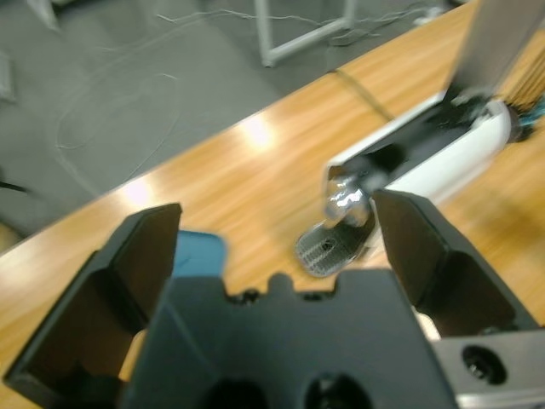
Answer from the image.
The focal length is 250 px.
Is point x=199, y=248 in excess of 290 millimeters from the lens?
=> Yes.
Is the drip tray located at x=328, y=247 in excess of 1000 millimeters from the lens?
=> No.
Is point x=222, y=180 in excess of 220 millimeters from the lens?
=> Yes.
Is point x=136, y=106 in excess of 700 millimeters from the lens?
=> Yes.
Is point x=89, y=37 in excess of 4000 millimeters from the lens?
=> No.
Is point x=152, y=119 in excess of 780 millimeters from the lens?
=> Yes.
